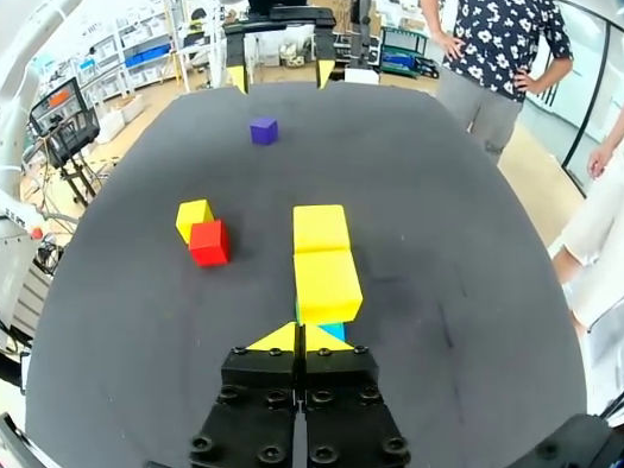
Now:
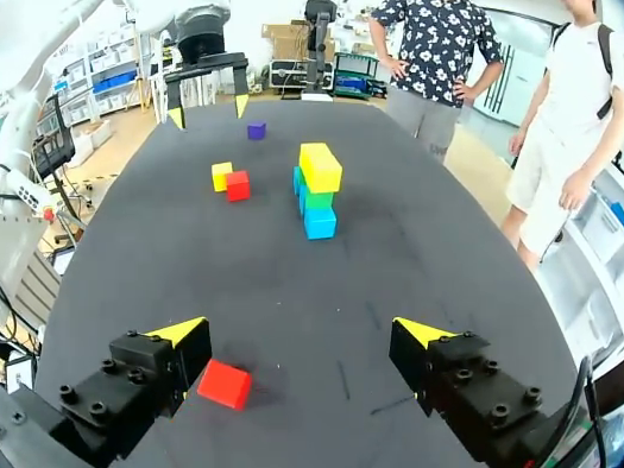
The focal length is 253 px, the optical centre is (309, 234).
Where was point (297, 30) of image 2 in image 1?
[339, 1]
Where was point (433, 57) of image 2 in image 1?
[493, 39]
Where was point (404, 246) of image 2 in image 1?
[445, 370]
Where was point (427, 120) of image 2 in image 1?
[483, 112]
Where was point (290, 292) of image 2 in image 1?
hidden
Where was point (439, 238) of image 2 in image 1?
[497, 347]
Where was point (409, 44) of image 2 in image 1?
[465, 20]
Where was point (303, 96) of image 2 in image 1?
[347, 72]
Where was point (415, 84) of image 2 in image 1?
[471, 68]
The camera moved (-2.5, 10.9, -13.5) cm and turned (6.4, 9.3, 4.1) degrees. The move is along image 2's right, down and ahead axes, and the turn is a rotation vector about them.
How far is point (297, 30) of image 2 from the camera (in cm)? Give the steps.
Same point in image 1: (339, 1)
Lens distortion: too large to triangulate
Estimated depth ≈ 265.9 cm
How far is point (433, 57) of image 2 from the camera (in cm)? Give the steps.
Same point in image 1: (493, 39)
Lens distortion: too large to triangulate
Estimated depth ≈ 79.8 cm
